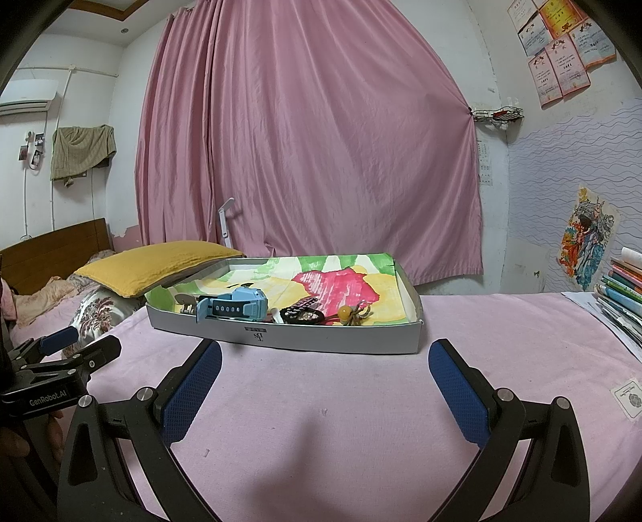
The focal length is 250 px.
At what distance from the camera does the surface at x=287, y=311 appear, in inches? 11.7
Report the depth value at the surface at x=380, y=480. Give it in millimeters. 104
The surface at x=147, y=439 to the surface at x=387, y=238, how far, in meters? 1.343
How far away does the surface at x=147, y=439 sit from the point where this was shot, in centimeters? 4.2
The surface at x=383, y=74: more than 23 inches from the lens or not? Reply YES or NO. YES
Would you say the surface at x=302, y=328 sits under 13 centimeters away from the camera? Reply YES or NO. NO
